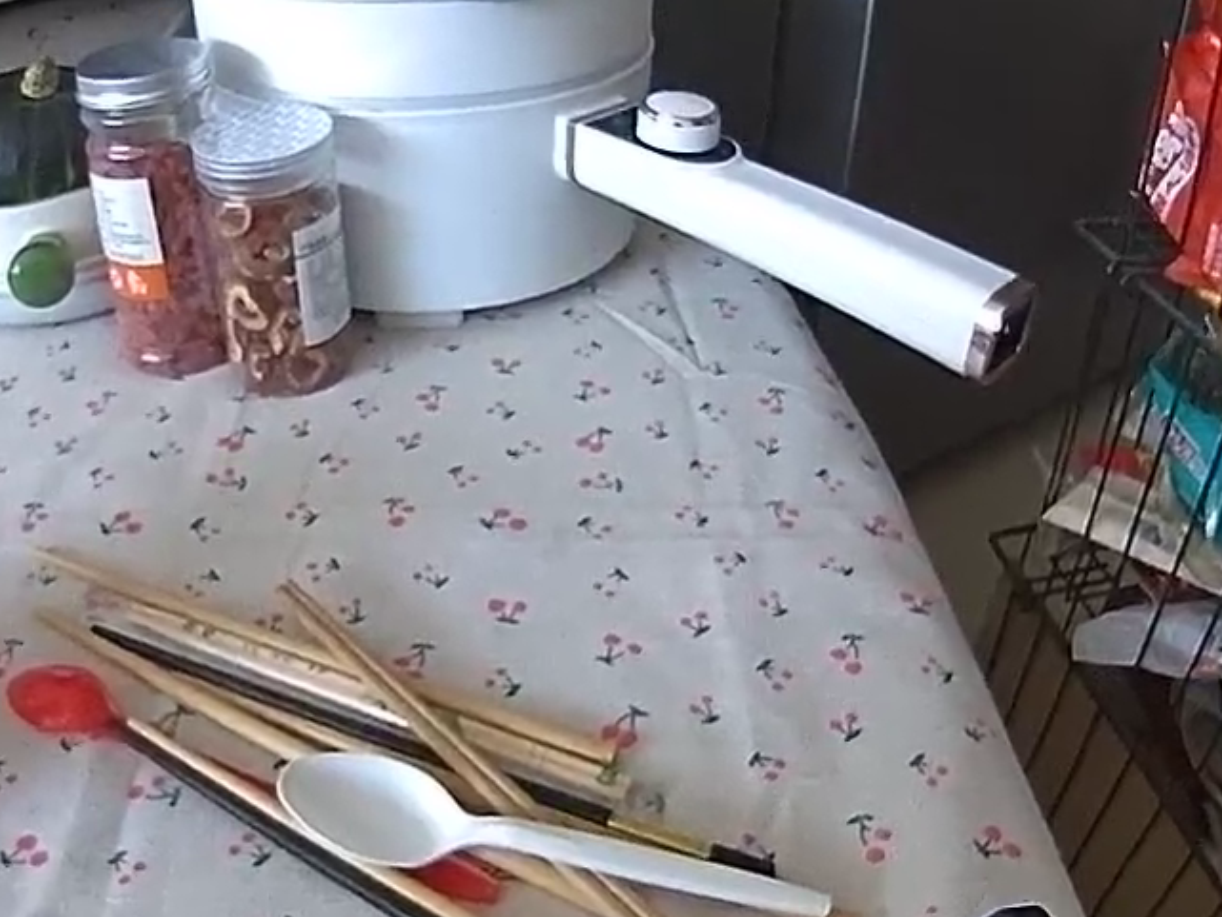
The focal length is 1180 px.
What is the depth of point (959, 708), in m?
0.373
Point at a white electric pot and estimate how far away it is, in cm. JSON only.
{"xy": [468, 23], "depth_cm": 43.4}
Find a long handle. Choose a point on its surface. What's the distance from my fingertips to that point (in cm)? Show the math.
Where the fingertips would meet: pixel (482, 913), depth ≈ 12.9 cm
Long handle: pixel (628, 858), depth ≈ 32.0 cm
Forward = object depth - fingertip depth = 32.0 - 12.9 = 19.1 cm
Right of the fingertips ≈ 4.2 cm
Down from the fingertips ≈ 3.9 cm
Straight-line distance = √(forward² + right² + down²) = √(19.1² + 4.2² + 3.9²) = 19.9 cm
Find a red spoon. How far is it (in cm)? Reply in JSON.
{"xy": [65, 704], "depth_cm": 38.5}
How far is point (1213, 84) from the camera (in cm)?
36.0
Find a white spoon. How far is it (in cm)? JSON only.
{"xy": [372, 807], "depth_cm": 34.2}
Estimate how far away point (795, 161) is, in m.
0.684
